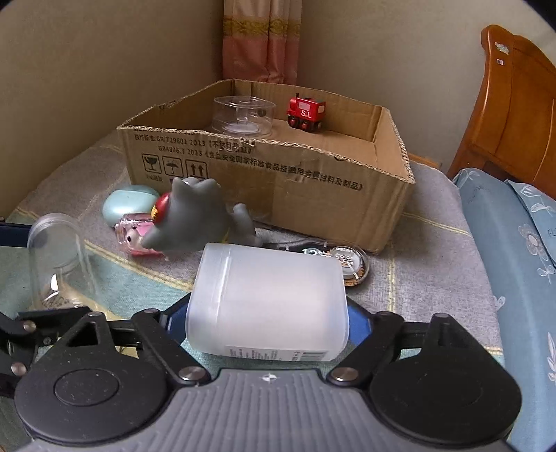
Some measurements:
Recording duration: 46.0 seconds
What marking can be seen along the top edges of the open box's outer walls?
The edges have dark, speckled, worn-looking marks.
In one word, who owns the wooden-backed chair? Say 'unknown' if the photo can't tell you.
Unknown
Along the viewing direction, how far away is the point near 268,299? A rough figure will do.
0.12 meters
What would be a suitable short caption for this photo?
A black gripper is near a glossy white object on a cloth-covered table, with an open box behind it.
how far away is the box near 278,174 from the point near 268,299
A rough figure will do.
0.09 meters
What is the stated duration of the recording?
The recording's stated duration is 46.0 seconds.
